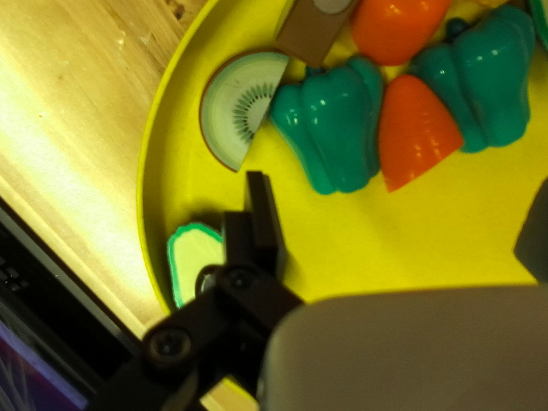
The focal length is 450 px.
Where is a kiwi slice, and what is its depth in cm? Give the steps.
Pixel: (235, 106)
Edge pixels: (211, 151), (260, 52)
Apparent span = sqrt((260 - 211)^2 + (151 - 52)^2) = 110 px
Real span: about 4.3 cm
Depth = focal length * real span / apparent span = 450 * 4.3 / 110 = 17.6 cm
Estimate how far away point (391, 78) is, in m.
0.194
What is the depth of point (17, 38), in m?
0.188
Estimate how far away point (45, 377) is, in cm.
23.6
